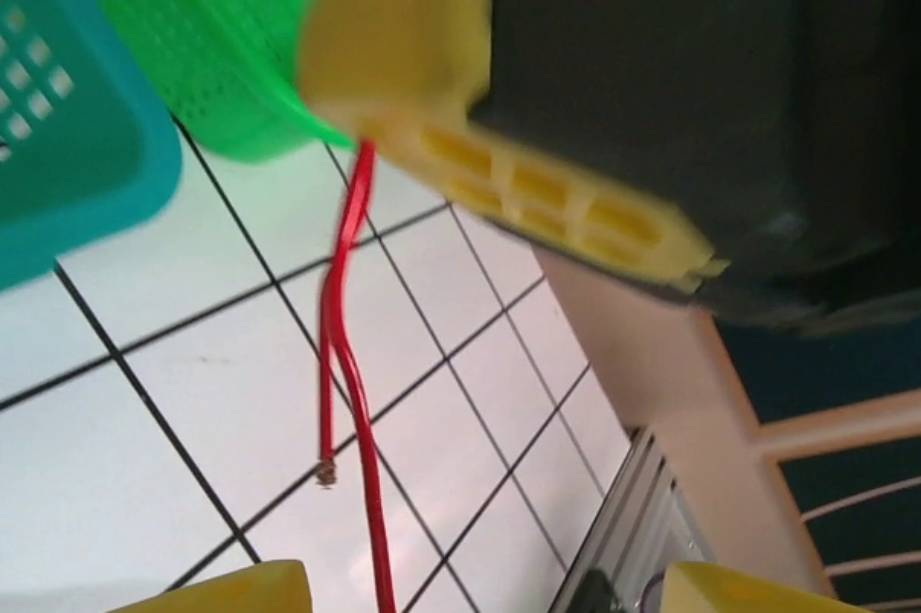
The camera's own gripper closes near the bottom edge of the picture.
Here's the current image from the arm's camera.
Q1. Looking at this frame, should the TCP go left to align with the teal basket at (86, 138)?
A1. Yes

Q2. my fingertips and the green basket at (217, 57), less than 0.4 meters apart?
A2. Yes

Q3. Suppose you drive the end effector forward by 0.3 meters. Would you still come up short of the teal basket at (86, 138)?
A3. No

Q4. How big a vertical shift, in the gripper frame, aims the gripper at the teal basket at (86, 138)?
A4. Should be 0.053 meters up.

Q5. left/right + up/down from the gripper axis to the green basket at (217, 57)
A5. The gripper should go 0.116 meters left and 0.078 meters up.

